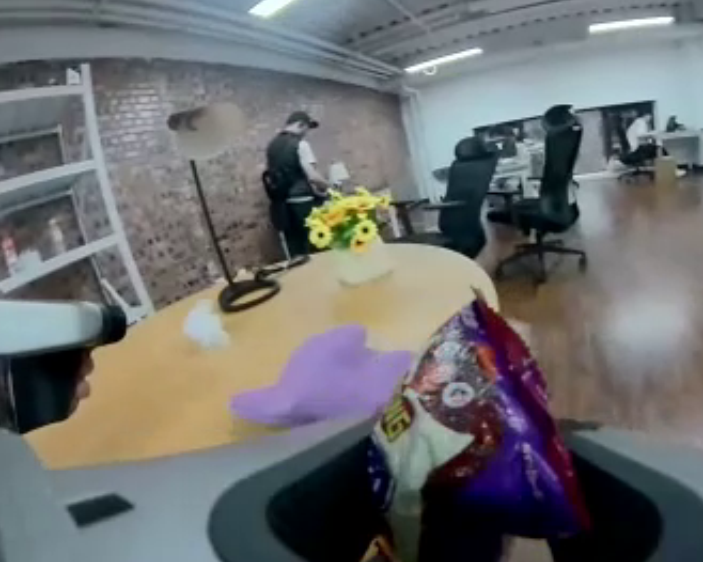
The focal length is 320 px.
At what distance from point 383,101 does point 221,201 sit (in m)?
3.684

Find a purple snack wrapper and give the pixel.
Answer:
(473,422)

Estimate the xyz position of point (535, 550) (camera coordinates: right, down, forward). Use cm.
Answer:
(38.5, 68.2, 57.5)

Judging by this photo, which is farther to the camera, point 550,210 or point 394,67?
point 394,67

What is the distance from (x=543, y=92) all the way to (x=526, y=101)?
1.014ft

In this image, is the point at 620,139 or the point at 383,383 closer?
the point at 383,383

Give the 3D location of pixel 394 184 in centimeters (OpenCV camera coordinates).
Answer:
(67.6, -164.2, 535.3)

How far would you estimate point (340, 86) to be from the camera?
4.257 meters

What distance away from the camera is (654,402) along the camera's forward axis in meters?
0.716

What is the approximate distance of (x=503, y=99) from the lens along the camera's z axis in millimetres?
4237

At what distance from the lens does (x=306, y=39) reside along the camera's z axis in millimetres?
2967

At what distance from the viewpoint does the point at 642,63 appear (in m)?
2.820

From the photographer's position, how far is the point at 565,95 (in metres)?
3.687

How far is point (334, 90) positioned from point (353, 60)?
0.483m

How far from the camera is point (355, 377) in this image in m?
0.334

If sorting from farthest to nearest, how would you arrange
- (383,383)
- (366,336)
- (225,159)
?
(225,159), (366,336), (383,383)

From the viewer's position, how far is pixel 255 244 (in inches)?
125.44

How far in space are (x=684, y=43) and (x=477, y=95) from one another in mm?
3539
